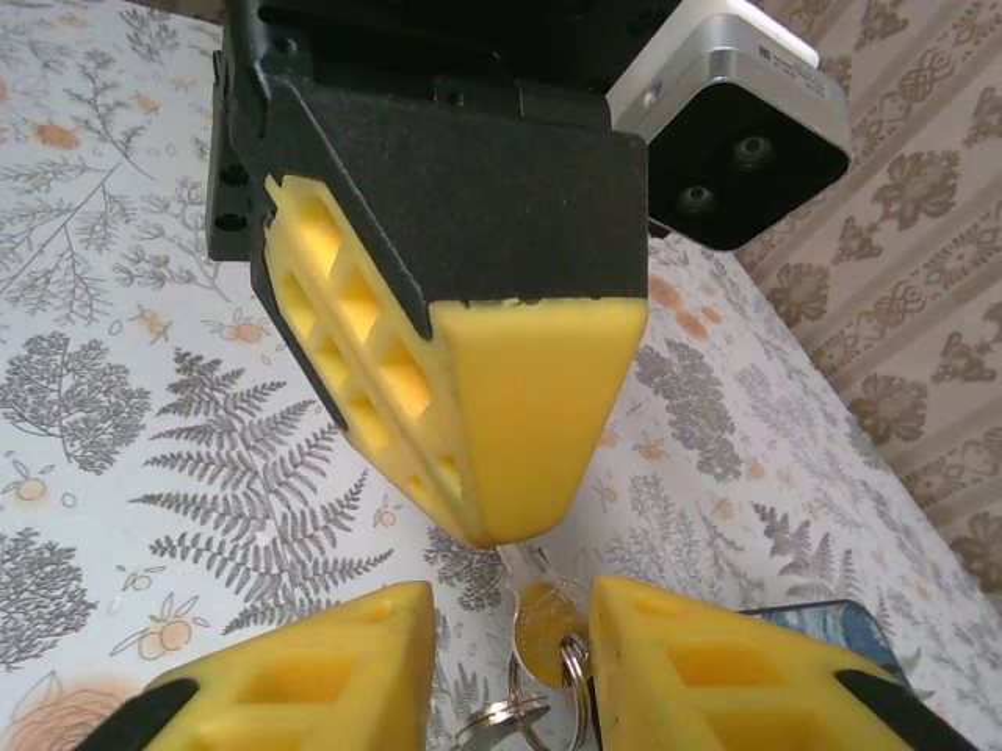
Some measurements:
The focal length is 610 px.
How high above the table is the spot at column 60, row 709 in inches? about 0.0 inches
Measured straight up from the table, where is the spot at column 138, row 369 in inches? about 0.0 inches
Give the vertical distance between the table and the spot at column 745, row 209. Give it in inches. about 8.5 inches
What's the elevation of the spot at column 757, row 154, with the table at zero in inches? about 9.0 inches
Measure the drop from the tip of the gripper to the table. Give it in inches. about 7.3 inches
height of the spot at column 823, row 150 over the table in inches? about 9.3 inches
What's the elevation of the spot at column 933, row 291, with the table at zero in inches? about 4.4 inches
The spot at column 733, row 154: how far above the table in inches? about 8.9 inches
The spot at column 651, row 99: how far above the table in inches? about 8.9 inches
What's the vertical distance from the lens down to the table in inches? about 10.6 inches
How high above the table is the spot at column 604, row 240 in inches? about 8.8 inches
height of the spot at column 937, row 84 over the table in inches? about 8.7 inches
